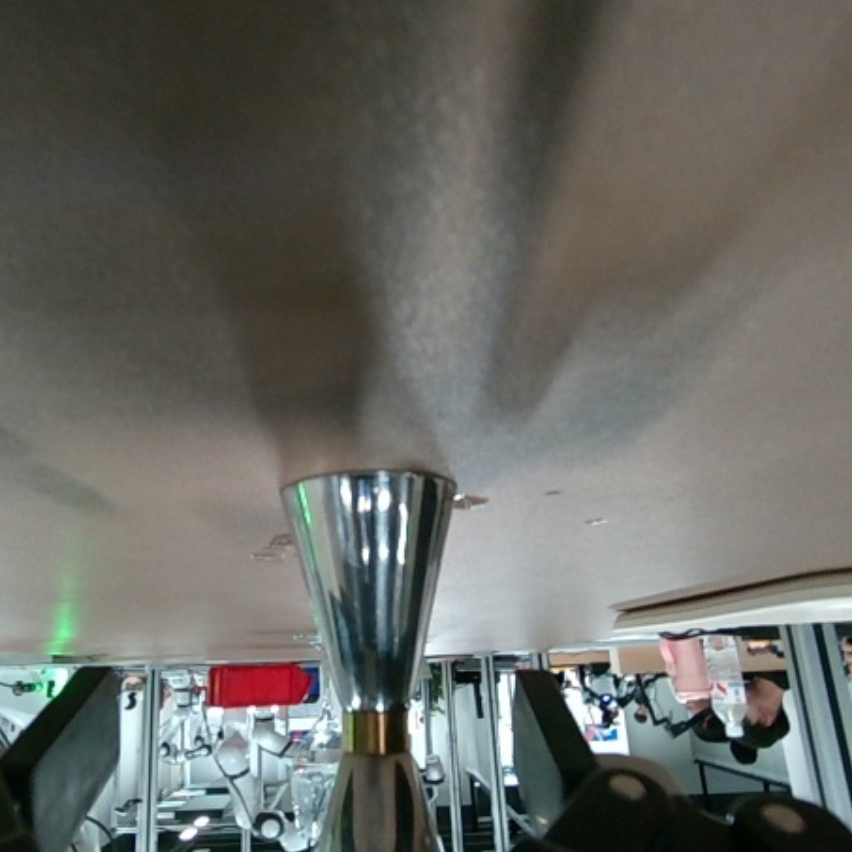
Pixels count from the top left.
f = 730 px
Exercise: find the lateral displacement from the fingertips to the jigger @ (369, 585). Tell me briefly.
I'd say 0.012 metres right.
Q: Based on the wrist camera image, which vertical direction must the end effector shift to point directly at the jigger @ (369, 585)? Tell me briefly.
Needs to go up.
